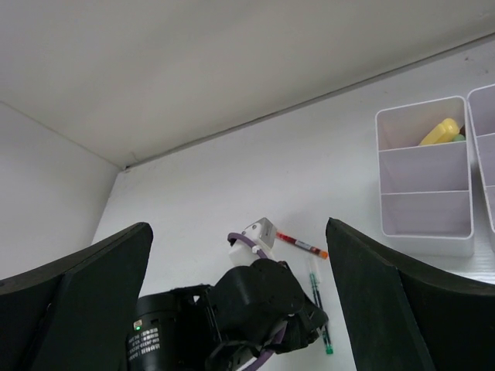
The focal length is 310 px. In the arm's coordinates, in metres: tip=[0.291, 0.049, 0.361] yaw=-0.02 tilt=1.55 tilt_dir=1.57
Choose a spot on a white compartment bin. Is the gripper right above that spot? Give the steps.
White compartment bin: pixel (425, 224)
Spot straight below the gripper: (397, 344)
Gap right in the image ≈ 0.079 m
Gap up in the image ≈ 0.136 m
Image right, in the arm's axes = (cos(yaw), sin(yaw)) = (cos(-0.02), sin(-0.02)) = (1.000, -0.020)
Image up, in the arm's axes = (-sin(yaw), cos(yaw)) = (0.020, 1.000)
Move = gap right * image right + gap up * image up = 0.079 * (1.000, -0.020) + 0.136 * (0.020, 1.000) = (0.082, 0.134) m
Target = tip + move = (0.291, 0.049) + (0.082, 0.134) = (0.373, 0.183) m
Length of the move = sqrt(0.082^2 + 0.134^2) = 0.157 m
Lined up (within 0.02 m)? 0.157 >= 0.02, so no
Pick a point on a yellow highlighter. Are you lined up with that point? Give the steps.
Yellow highlighter: pixel (440, 131)
Spot straight below the gripper: (397, 344)
Gap right in the image ≈ 0.131 m
Gap up in the image ≈ 0.188 m
Image right, in the arm's axes = (cos(yaw), sin(yaw)) = (cos(-0.02), sin(-0.02)) = (1.000, -0.020)
Image up, in the arm's axes = (-sin(yaw), cos(yaw)) = (0.020, 1.000)
Move = gap right * image right + gap up * image up = 0.131 * (1.000, -0.020) + 0.188 * (0.020, 1.000) = (0.135, 0.185) m
Target = tip + move = (0.291, 0.049) + (0.135, 0.185) = (0.426, 0.234) m
Length of the move = sqrt(0.135^2 + 0.185^2) = 0.229 m
Lined up (within 0.02 m)? 0.229 >= 0.02, so no
